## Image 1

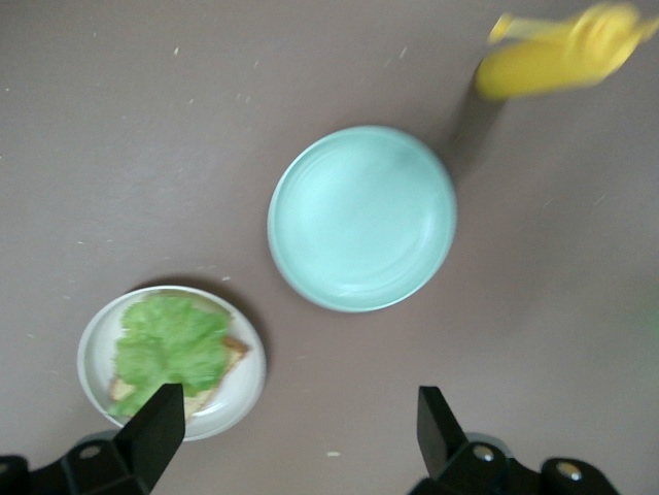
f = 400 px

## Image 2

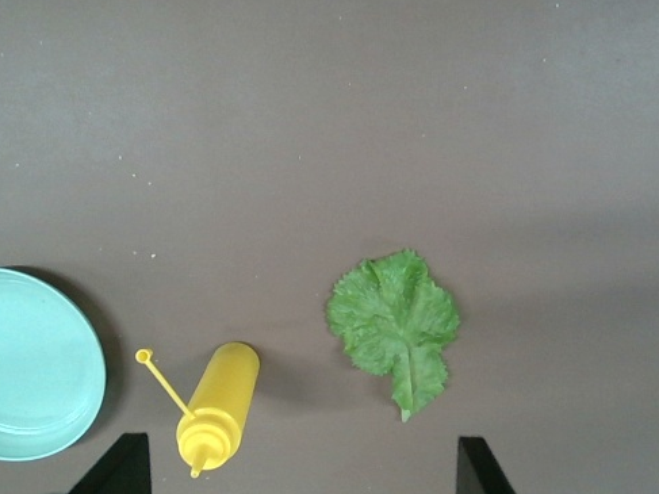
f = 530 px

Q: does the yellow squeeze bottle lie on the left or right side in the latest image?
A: left
